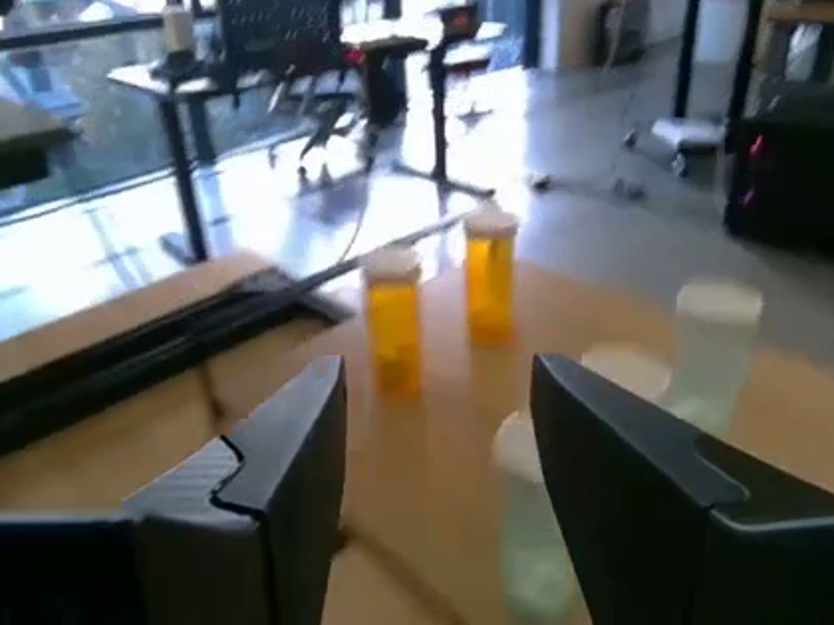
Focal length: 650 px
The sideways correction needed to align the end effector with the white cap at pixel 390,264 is 0.010 m to the left.
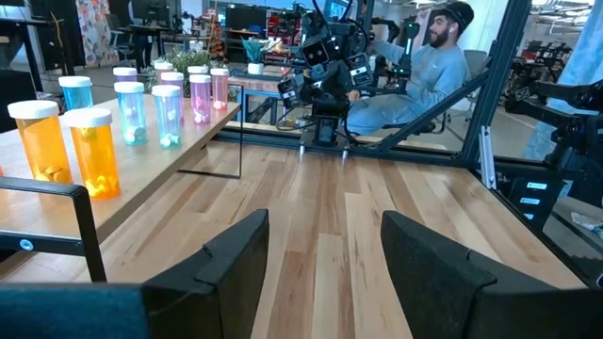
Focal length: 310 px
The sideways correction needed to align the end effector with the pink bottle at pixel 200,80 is 0.145 m to the left.
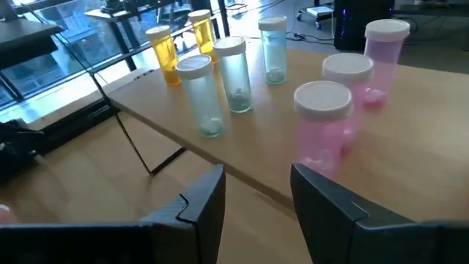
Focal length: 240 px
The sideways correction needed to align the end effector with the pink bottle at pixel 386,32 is 0.087 m to the right.
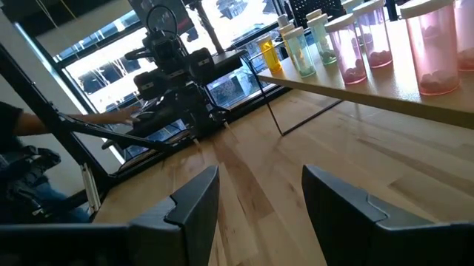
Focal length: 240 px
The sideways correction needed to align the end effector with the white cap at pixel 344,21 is 0.082 m to the right.
